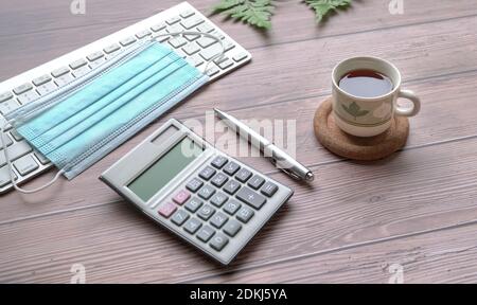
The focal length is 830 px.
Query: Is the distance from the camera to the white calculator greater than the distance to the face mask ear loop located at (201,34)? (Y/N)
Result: N
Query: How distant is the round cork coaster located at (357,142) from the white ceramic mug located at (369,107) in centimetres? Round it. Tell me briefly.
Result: Approximately 5 centimeters.
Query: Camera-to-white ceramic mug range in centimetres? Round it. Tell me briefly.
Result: 84 centimeters, roughly.
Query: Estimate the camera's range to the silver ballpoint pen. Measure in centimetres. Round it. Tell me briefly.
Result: Roughly 87 centimeters.
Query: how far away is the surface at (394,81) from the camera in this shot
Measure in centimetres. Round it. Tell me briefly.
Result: Depth: 86 centimeters.
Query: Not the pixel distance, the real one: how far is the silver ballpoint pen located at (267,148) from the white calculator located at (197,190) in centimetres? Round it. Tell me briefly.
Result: Around 9 centimeters.
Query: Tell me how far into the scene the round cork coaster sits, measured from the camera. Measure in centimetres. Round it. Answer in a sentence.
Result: It's about 87 centimeters away.
